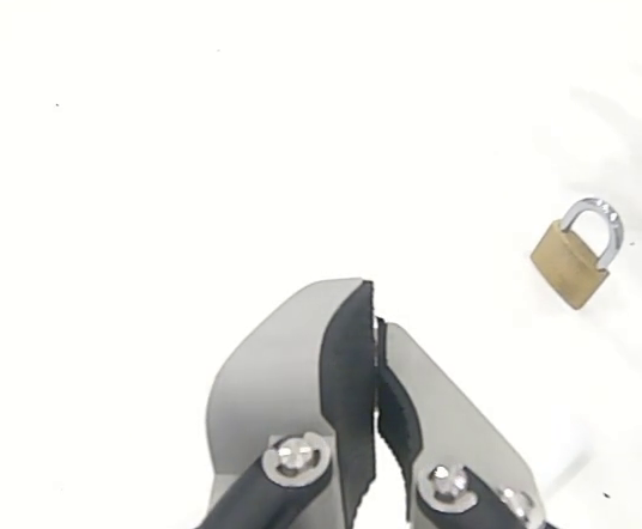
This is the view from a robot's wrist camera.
depth from camera for point 129,156
Reply in plain English. Answer: I'd say 36 centimetres.
Say which is nearer to the lens: point 630,412 or point 17,38. Reply in plain English. Answer: Point 630,412 is closer to the camera.
How much further from the camera does point 459,14 appear to be than point 132,285? Reply in plain English. Answer: Estimated 21 centimetres.
